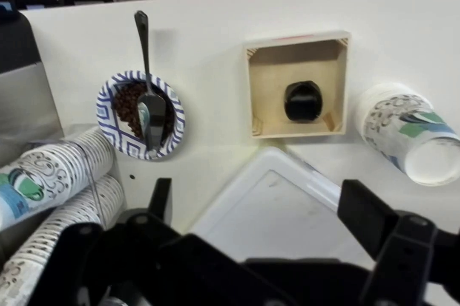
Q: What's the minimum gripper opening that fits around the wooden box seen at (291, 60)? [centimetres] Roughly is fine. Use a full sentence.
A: The wooden box seen at (291, 60) is roughly 13 cm across.
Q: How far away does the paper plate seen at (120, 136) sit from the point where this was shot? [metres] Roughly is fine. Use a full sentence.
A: The camera is separated from the paper plate seen at (120, 136) by 0.54 m.
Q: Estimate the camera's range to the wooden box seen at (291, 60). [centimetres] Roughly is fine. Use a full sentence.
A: The wooden box seen at (291, 60) has a depth from the camera of 46 cm.
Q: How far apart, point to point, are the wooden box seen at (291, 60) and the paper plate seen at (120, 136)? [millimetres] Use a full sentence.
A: Taking depth into account, the wooden box seen at (291, 60) and the paper plate seen at (120, 136) are 299 mm apart.
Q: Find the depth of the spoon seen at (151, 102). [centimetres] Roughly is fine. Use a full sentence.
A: The spoon seen at (151, 102) is at a depth of 49 cm.
